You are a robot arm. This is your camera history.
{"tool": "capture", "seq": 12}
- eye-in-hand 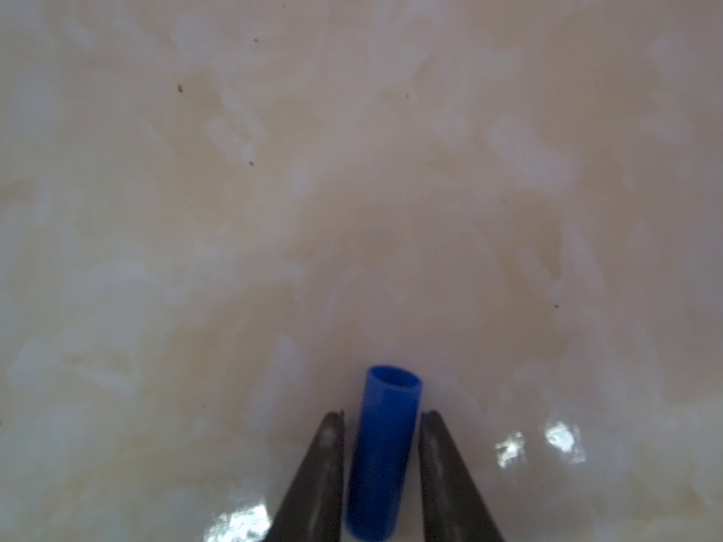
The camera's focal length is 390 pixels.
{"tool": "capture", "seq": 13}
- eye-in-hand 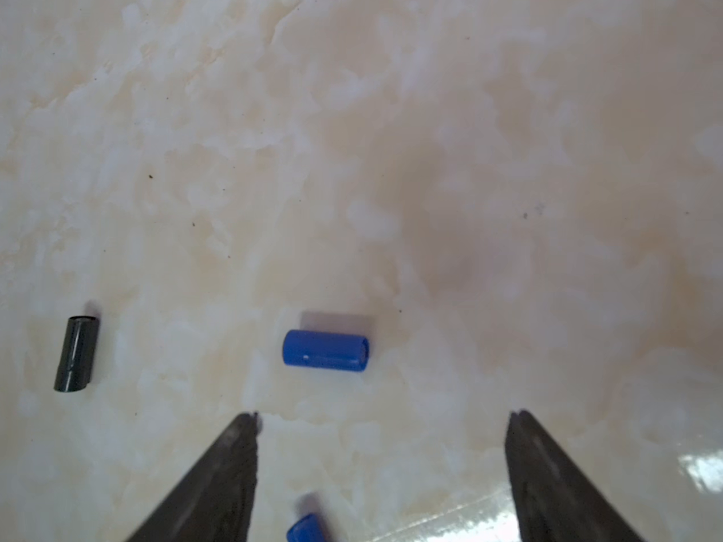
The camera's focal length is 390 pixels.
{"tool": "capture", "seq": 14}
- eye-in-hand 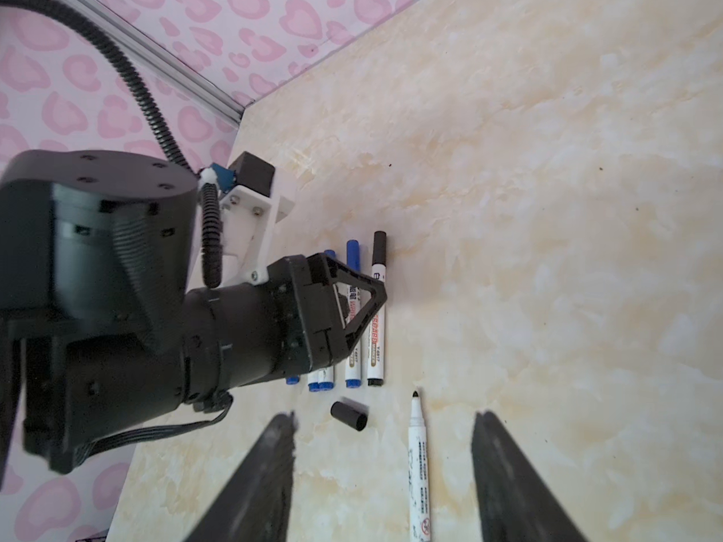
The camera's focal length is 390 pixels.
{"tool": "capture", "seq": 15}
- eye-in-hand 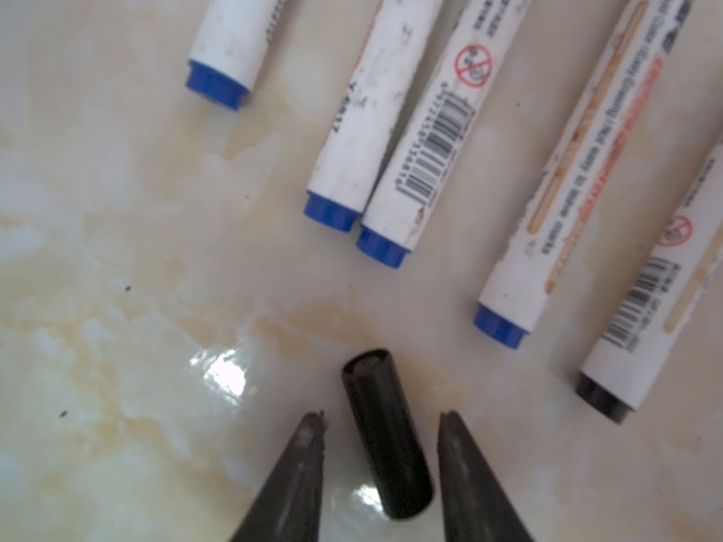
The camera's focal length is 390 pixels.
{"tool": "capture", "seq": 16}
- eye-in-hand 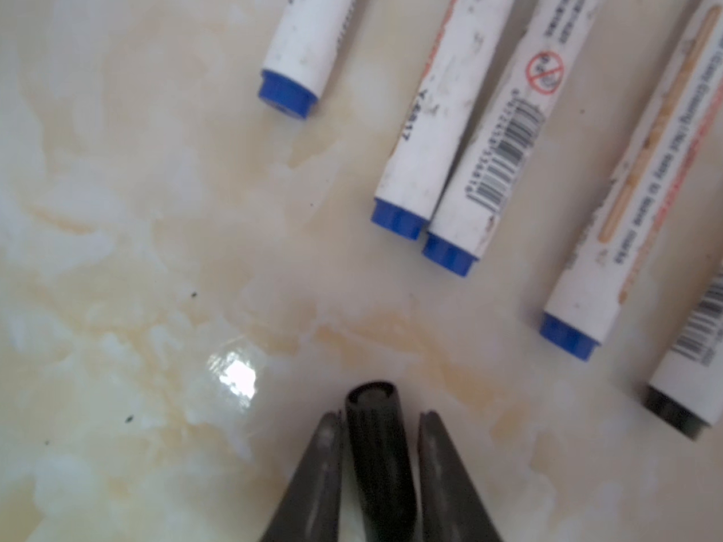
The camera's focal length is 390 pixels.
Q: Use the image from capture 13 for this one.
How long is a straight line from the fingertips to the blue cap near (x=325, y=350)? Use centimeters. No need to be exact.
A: 7 centimetres.
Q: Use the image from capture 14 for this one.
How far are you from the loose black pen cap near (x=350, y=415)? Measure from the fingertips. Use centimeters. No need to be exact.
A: 26 centimetres.
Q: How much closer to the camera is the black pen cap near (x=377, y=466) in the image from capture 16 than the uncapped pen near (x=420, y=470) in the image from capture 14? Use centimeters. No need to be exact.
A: 19 centimetres.
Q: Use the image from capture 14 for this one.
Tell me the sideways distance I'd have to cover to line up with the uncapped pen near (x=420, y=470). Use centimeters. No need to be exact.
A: 3 centimetres right.
